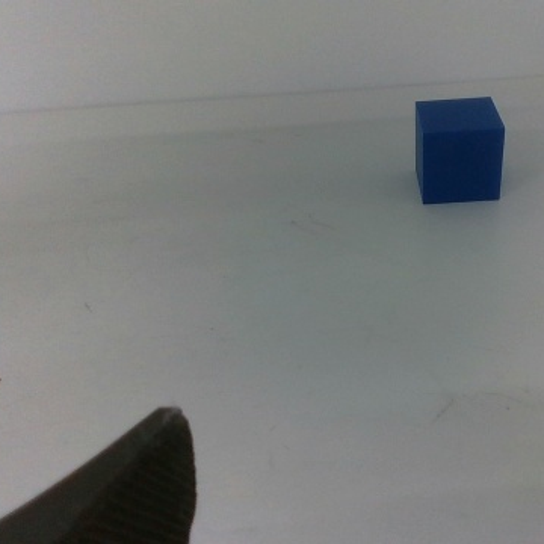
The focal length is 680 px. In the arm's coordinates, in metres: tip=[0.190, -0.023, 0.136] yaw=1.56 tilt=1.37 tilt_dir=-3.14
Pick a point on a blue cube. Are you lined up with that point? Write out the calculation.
Blue cube: pixel (460, 129)
Spot straight below the gripper: below the image
Offset right in the image ≈ 0.050 m
Offset up in the image ≈ 0.323 m
Image right, in the arm's axes = (cos(yaw), sin(yaw)) = (cos(1.56), sin(1.56)) = (0.011, 1.000)
Image up, in the arm's axes = (-sin(yaw), cos(yaw)) = (-1.000, 0.011)
Move = offset right * image right + offset up * image up = 0.050 * (0.011, 1.000) + 0.323 * (-1.000, 0.011) = (-0.322, 0.054) m
Target = tip + move = (0.190, -0.023) + (-0.322, 0.054) = (-0.132, 0.031) m
Distance to move = sqrt((-0.322)^2 + 0.054^2) = 0.326 m
Lined up (within 0.02 m)? 0.326 >= 0.02, so no
